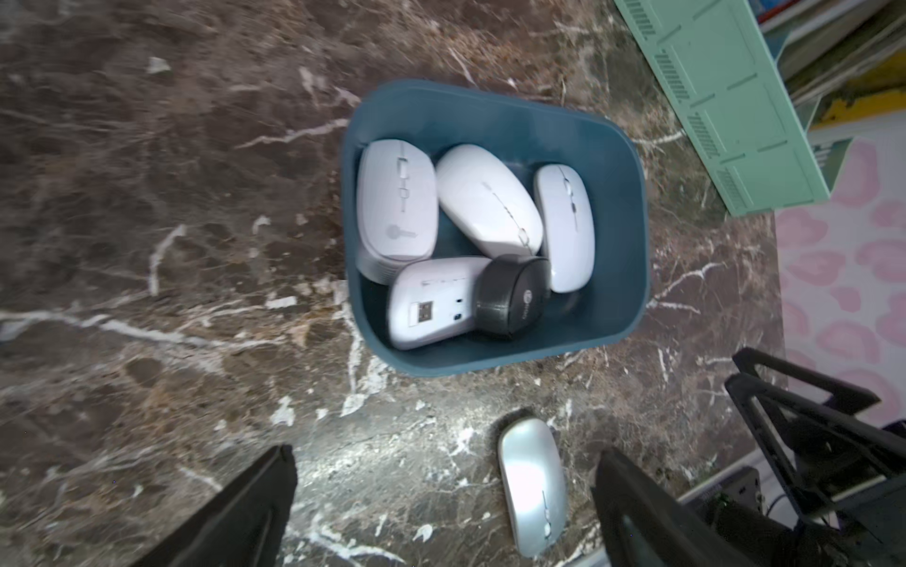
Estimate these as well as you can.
Aligning the fingers with the white mouse @ (486, 201), as seen in the wrist camera, takes a vertical move of 3.0 cm up.
Centering the tool tip on the silver mouse @ (526, 447) calls for a sideways translation of 7.2 cm to the right.
